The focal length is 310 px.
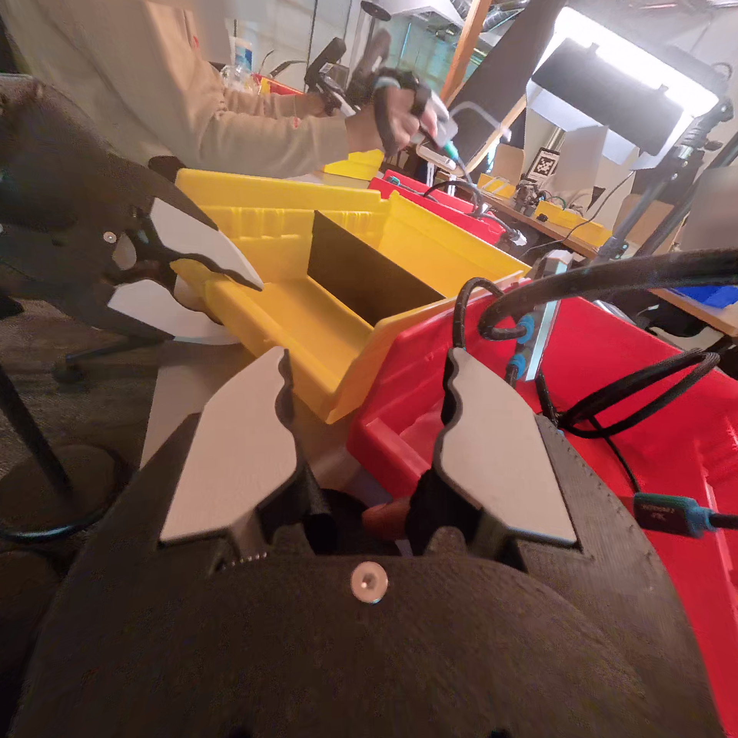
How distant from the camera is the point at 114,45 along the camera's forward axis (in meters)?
0.437

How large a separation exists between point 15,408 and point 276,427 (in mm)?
770

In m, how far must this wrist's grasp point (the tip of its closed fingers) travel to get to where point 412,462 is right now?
0.065

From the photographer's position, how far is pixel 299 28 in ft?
15.173

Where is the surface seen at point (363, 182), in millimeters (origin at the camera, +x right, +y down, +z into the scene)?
(-19, -683, 1134)

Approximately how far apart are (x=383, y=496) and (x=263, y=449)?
140 mm

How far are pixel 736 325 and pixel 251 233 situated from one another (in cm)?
183.9

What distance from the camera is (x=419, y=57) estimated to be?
4.983 metres

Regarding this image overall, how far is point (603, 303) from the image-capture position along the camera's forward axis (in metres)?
0.533

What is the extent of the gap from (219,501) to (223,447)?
0.053 feet

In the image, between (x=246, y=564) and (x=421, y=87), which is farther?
(x=421, y=87)

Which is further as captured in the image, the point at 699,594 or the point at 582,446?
the point at 582,446

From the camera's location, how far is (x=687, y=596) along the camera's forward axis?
17.8 cm

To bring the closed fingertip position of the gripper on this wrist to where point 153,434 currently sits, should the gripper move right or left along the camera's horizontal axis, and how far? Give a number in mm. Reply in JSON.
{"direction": "left", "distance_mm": 126}

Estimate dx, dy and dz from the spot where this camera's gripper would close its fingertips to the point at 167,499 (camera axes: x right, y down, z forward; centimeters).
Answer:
(-4.3, 3.6, -7.8)

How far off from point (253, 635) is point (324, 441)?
0.567ft

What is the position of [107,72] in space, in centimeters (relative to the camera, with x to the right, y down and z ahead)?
(-39.2, -44.5, 46.5)

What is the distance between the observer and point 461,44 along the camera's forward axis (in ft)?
13.011

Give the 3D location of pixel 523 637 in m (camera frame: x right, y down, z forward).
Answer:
(0.022, 0.038, 0.044)

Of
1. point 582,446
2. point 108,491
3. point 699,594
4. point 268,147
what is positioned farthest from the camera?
point 108,491

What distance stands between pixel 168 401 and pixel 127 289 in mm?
72

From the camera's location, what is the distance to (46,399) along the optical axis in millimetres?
900

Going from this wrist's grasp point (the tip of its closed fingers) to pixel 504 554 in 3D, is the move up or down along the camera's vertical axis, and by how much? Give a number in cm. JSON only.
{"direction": "down", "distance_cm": 4.6}

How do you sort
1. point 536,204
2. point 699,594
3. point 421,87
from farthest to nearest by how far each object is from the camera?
point 536,204
point 421,87
point 699,594

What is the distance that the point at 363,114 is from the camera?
1.652ft

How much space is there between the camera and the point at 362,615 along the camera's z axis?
0.046 m

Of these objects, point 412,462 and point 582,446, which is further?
point 582,446
